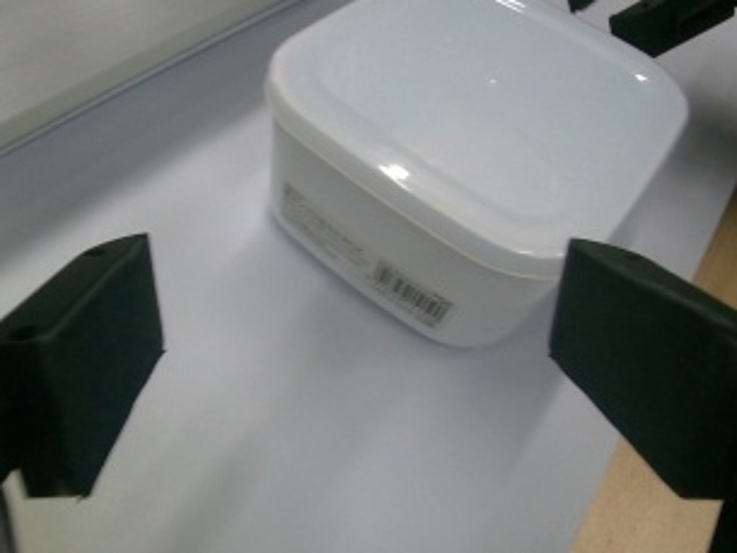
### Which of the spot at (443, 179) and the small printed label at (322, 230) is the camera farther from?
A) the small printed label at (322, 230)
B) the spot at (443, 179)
A

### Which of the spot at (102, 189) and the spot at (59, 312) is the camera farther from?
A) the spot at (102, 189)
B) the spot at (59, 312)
A

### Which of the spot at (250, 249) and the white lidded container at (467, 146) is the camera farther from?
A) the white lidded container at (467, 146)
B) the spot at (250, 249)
B

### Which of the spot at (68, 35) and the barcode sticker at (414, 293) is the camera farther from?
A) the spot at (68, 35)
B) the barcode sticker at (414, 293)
A

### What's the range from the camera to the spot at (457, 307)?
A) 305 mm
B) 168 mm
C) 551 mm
B

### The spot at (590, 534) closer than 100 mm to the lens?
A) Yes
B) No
B

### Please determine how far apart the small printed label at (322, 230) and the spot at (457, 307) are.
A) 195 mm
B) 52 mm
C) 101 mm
B

